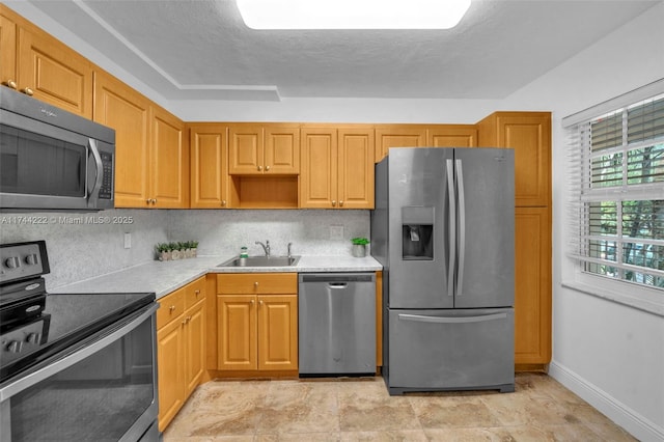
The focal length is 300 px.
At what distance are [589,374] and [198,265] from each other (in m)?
3.07

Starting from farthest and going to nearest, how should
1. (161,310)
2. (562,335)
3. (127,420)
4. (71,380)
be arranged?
(562,335) → (161,310) → (127,420) → (71,380)

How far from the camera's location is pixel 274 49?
2.17 metres

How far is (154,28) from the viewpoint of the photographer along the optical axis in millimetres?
1926

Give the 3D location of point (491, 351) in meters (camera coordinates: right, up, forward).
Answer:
(1.20, -0.98, 2.26)

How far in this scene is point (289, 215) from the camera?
3.12 meters

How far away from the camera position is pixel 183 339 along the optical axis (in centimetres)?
200

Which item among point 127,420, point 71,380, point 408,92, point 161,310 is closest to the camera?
point 71,380

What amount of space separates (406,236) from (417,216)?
0.59 ft

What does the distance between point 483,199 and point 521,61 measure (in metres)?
1.15

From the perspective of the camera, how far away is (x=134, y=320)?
1370 millimetres

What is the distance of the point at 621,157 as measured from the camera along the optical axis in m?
2.02

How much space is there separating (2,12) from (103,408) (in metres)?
1.58

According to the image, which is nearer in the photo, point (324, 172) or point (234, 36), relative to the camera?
point (234, 36)

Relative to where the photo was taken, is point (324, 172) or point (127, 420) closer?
point (127, 420)

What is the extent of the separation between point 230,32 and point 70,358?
6.44 feet

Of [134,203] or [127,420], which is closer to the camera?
[127,420]

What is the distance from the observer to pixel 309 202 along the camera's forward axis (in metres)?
2.81

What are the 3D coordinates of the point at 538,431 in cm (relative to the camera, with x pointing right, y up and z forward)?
(130, -132, 189)

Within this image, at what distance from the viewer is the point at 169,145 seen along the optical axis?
2434 mm

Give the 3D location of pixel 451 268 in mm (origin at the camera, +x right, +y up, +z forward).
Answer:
(878, -346, 2207)

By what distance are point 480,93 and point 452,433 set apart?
9.48ft

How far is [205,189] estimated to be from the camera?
2.79 metres
